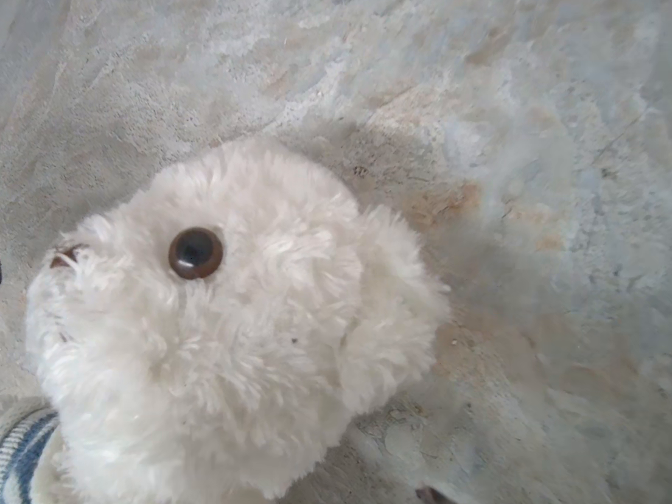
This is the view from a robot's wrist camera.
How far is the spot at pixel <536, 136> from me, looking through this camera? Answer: Approximately 18.0 centimeters
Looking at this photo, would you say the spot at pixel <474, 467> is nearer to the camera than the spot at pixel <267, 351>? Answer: No
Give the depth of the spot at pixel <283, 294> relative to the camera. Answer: Approximately 11.7 centimeters
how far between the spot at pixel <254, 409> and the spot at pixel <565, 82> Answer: Approximately 16.3 centimeters
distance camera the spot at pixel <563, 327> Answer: Approximately 16.0 centimeters
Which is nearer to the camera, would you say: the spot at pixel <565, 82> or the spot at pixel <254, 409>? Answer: The spot at pixel <254, 409>
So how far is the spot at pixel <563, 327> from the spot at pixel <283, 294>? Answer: Approximately 10.4 centimeters
